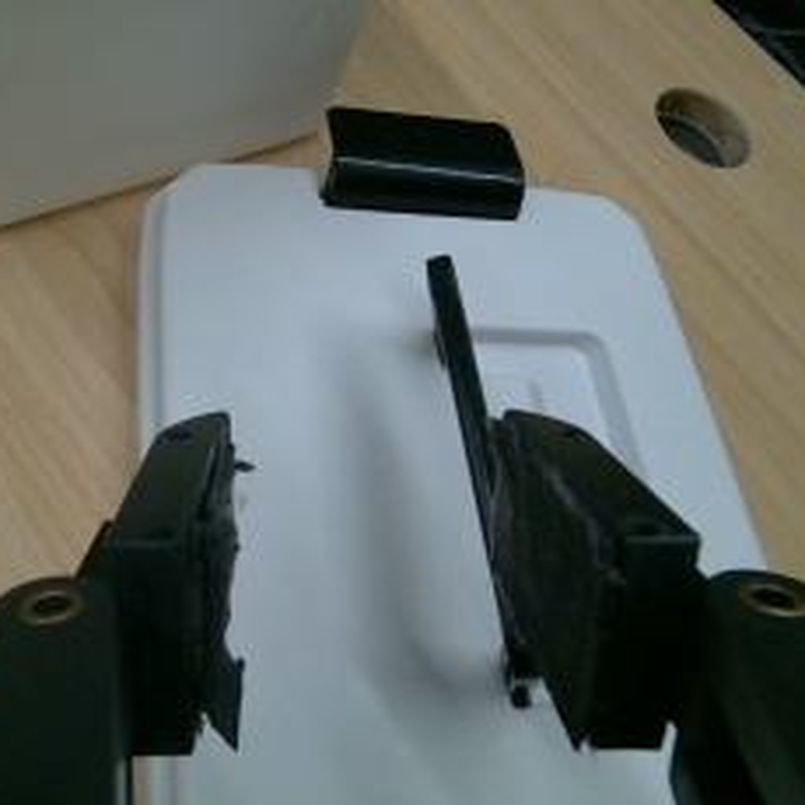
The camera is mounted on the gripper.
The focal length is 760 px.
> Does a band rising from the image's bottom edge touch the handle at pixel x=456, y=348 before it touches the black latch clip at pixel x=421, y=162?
Yes
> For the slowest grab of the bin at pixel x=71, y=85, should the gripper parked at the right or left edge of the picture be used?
Right
